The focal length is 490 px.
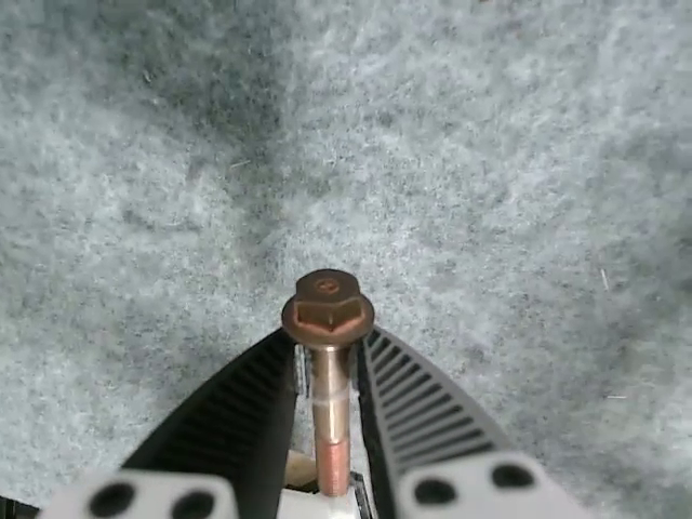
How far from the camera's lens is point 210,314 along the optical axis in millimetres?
193

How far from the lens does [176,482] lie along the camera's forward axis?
0.074 meters

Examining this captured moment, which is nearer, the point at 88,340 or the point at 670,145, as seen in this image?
the point at 670,145

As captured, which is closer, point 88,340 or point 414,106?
point 414,106

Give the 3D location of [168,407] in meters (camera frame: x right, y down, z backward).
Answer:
(-0.080, 0.065, -0.217)

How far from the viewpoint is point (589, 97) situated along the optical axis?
0.146 meters

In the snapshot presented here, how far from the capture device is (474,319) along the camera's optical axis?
18.6 cm

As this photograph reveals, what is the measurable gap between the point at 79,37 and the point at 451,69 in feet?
0.372

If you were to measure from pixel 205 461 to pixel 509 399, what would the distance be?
153mm

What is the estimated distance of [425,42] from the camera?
143 mm

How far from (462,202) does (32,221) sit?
0.505ft

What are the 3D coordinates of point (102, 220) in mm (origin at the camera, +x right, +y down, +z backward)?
(-88, -14, -177)

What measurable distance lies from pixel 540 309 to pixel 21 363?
0.706 feet

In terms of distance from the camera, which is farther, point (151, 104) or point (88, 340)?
point (88, 340)

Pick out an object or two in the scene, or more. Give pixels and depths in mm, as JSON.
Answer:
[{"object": "bolt", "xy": [327, 308], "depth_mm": 111}]

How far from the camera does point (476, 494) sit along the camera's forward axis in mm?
71

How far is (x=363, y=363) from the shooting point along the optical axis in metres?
0.110

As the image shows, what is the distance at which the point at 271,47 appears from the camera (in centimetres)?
14.7
